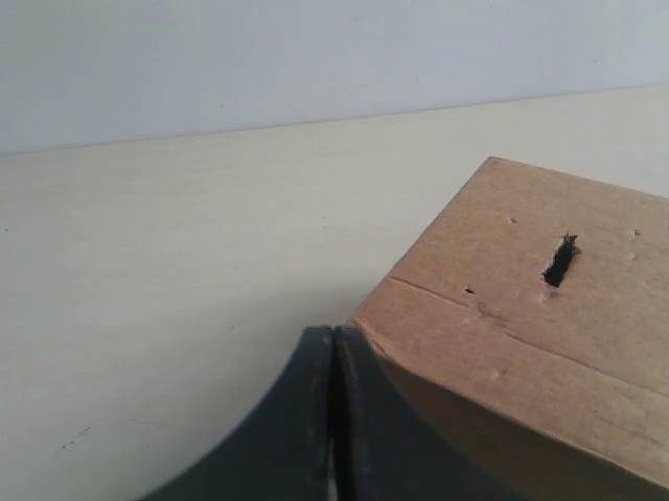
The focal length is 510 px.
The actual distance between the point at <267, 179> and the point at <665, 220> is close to 14.7 inches.
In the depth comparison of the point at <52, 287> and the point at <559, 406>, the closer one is the point at <559, 406>.
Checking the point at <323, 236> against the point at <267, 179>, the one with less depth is the point at <323, 236>.
